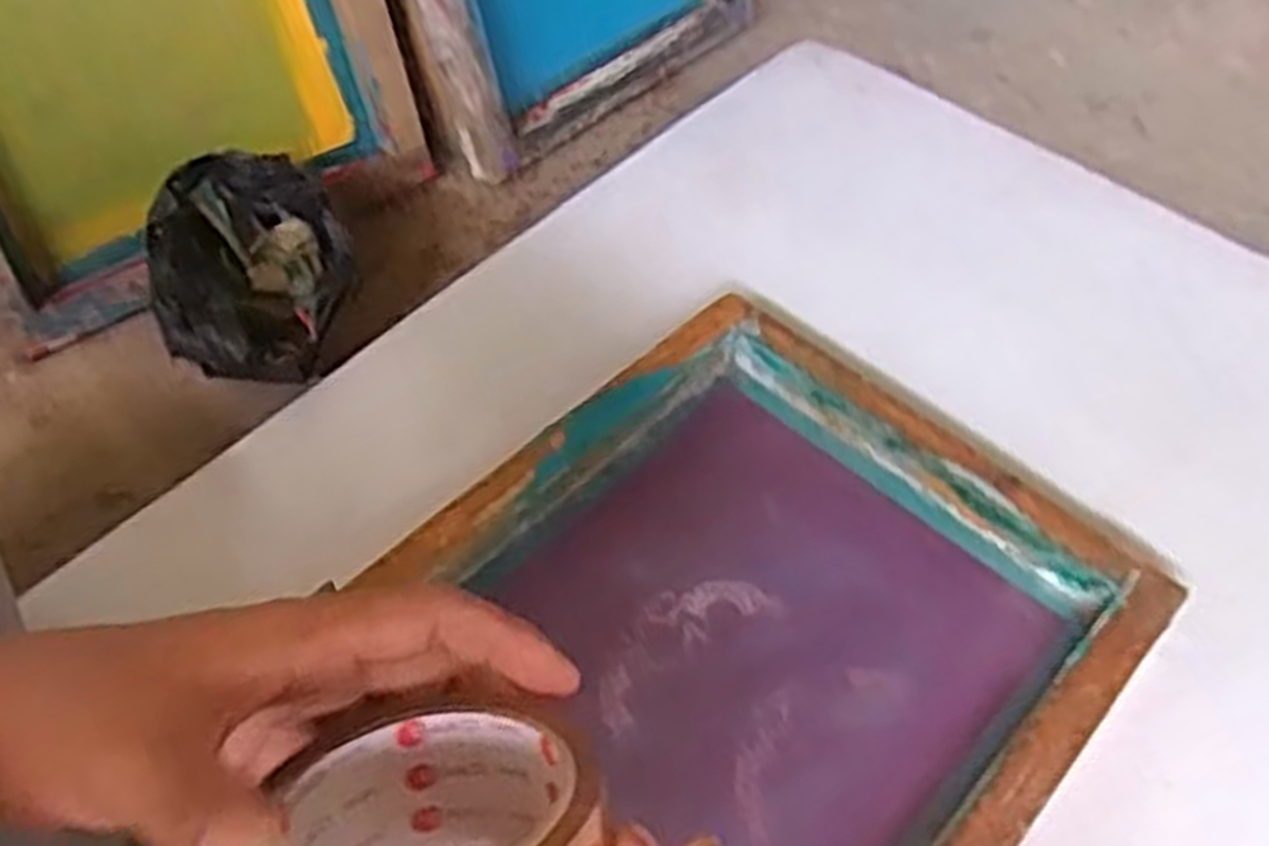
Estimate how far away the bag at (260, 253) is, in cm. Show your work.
Edge pixels: (247, 151), (247, 381)
True span ~ 17.0 cm
Span in the image = 381 - 151 = 230 px
Focal length ~ 1170 px
Depth = focal length * true span / span in the image = 1170 * 17.0 / 230 = 86.5 cm
